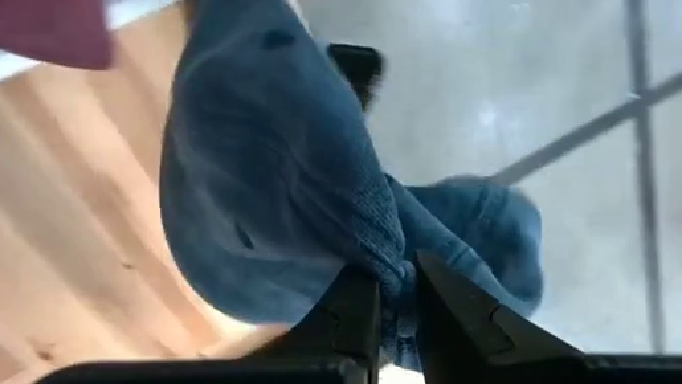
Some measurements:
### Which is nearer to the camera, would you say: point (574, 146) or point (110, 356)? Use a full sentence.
In this photo, of point (574, 146) and point (110, 356), the one closer to the camera is point (110, 356).

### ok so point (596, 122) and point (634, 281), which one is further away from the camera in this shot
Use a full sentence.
Of the two, point (596, 122) and point (634, 281), the farther is point (634, 281).

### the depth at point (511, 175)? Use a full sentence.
Point (511, 175) lies at roughly 4.8 feet from the camera.

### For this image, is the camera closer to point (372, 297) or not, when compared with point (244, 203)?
Yes.

